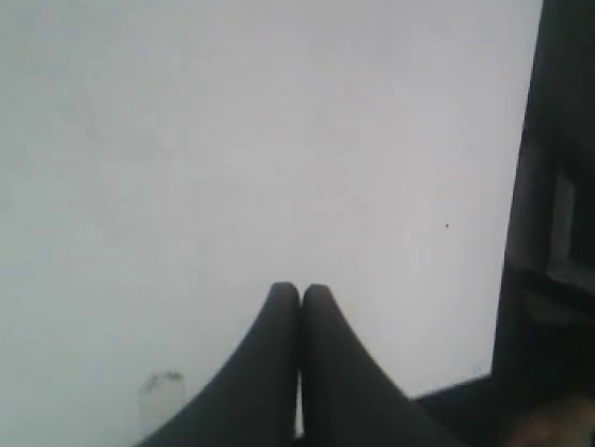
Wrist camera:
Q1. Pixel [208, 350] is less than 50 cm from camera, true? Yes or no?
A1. yes

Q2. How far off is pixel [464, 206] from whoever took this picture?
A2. 29.0 cm

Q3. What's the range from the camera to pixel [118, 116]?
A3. 20.7 cm

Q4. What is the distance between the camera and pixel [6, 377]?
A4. 21.0 cm

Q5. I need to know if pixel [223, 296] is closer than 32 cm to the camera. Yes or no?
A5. yes

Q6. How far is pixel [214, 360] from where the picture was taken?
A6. 24.5 cm

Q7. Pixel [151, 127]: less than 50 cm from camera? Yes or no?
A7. yes

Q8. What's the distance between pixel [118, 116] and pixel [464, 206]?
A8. 18.5 cm

